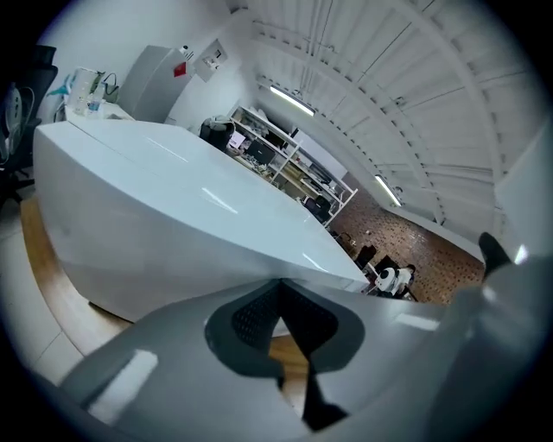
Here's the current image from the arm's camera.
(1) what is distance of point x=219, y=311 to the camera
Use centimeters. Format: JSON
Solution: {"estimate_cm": 5.5}
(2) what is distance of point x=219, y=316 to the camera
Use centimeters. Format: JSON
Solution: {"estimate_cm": 5.2}
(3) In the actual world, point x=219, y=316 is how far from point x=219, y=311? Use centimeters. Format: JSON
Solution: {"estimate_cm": 0.4}
